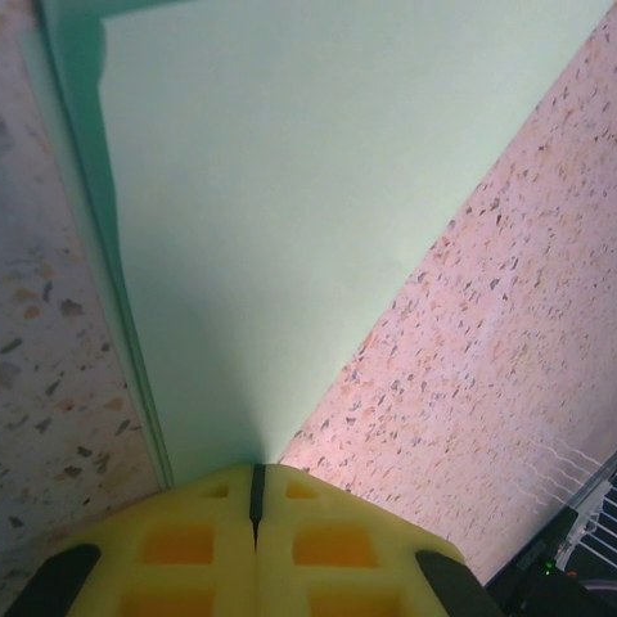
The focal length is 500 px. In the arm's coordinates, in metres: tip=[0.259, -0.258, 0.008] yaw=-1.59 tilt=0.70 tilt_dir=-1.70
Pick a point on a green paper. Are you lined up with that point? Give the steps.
Green paper: pixel (293, 144)
Going straight down, the gripper lands at: (249, 484)
Gap right in the picture ≈ 0.008 m
Gap up in the picture ≈ 0.061 m
Picture right, in the arm's axes = (cos(yaw), sin(yaw)) = (cos(-1.59), sin(-1.59)) = (-0.019, -1.000)
Picture up, in the arm's axes = (-sin(yaw), cos(yaw)) = (1.000, -0.019)
Move = gap right × picture right + gap up × picture up = 0.008 × (-0.019, -1.000) + 0.061 × (1.000, -0.019) = (0.061, -0.009) m
Target = tip + move = (0.259, -0.258) + (0.061, -0.009) = (0.320, -0.267) m
Length of the move = √(0.061² + (-0.009)²) = 0.062 m
Lined up (within 0.02 m)? 0.062 ≥ 0.02, so no
